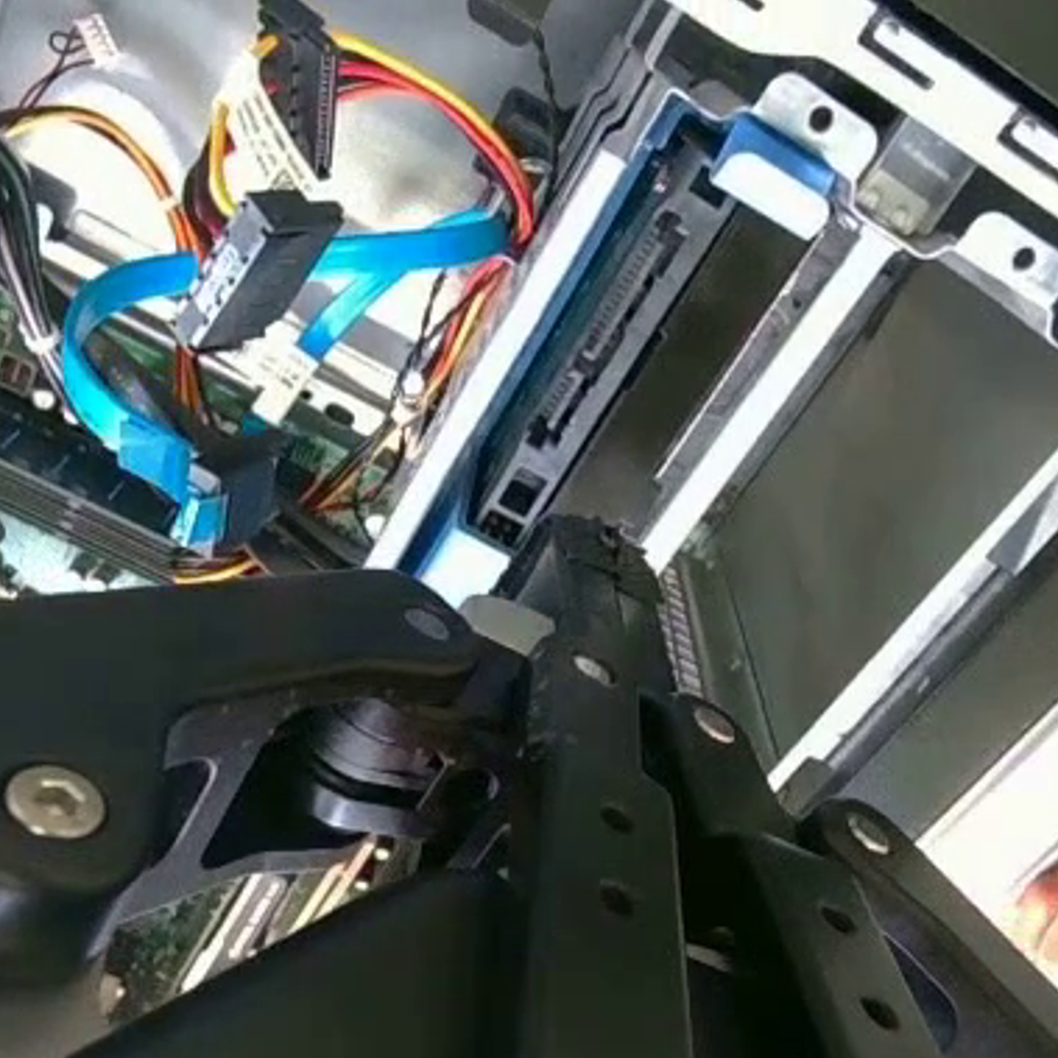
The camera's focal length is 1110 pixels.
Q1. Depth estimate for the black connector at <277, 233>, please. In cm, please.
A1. 13.5 cm

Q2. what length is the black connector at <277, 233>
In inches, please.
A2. 0.9 in

